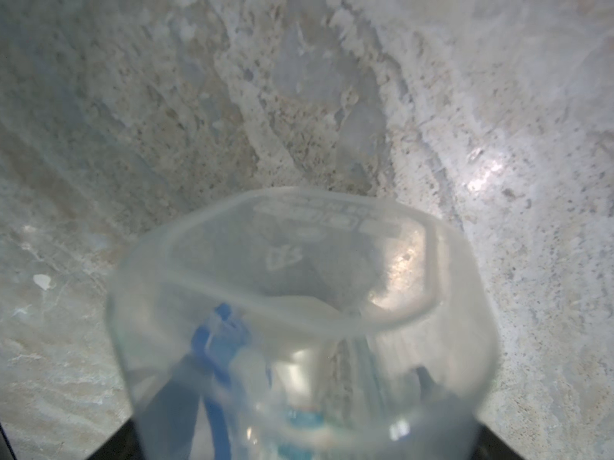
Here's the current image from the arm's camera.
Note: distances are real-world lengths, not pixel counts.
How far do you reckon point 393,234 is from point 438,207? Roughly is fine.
about 2 centimetres
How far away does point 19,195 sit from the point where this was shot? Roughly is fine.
about 9 centimetres
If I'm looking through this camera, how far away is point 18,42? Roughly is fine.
about 7 centimetres
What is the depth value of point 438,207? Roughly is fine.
about 10 centimetres
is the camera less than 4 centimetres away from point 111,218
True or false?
false
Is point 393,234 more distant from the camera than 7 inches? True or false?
false
